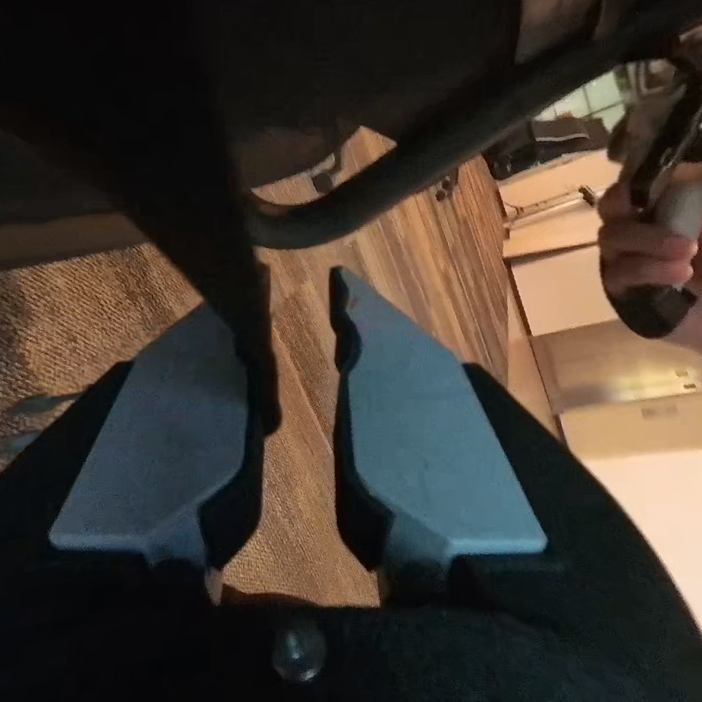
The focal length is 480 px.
- farther from viewpoint the spot at pixel x=467, y=150 vs the spot at pixel x=36, y=689: The spot at pixel x=467, y=150.
- estimated depth of the spot at pixel x=435, y=214: 113 in.
- measured depth of the spot at pixel x=160, y=369: 4 in.
- the spot at pixel x=536, y=529 depth: 3 in.
- the spot at pixel x=164, y=337 z-depth: 4 in.
- real distance the spot at pixel x=647, y=605 to the spot at pixel x=164, y=337: 4 in.
